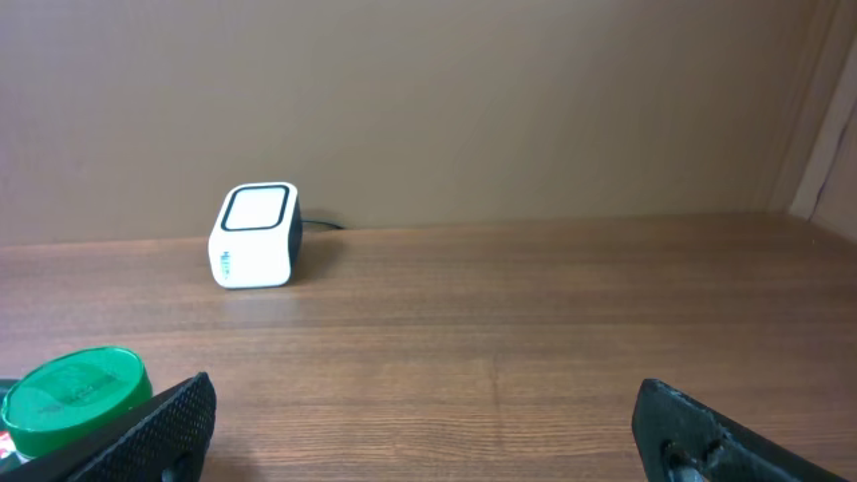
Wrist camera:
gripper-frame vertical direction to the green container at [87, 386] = down
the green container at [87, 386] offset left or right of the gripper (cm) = 20 to the left
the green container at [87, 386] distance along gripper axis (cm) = 12
